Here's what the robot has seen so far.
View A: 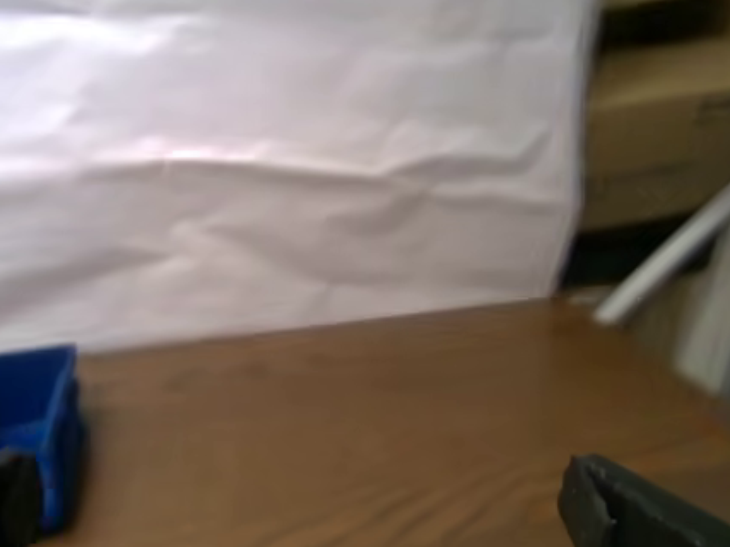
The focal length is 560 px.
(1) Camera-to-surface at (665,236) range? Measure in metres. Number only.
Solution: 1.001
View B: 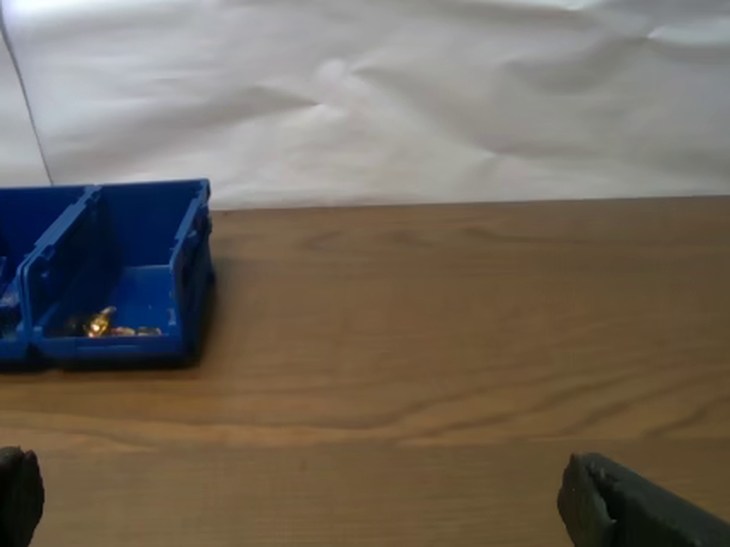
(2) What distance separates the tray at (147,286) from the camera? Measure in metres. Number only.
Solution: 0.461
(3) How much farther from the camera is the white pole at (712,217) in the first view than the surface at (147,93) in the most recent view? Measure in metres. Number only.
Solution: 0.417
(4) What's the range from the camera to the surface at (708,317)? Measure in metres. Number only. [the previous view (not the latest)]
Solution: 1.085
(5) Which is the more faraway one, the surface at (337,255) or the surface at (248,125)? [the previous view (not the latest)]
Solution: surface at (337,255)
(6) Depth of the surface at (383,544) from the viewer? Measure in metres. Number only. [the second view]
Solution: 0.270
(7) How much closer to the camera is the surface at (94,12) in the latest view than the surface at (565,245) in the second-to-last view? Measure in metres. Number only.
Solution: 0.304
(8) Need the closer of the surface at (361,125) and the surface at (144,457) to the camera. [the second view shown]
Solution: surface at (144,457)
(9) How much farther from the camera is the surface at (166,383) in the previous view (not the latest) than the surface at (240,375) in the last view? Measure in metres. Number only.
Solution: 0.216
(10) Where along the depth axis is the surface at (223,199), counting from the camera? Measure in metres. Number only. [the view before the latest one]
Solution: 0.616
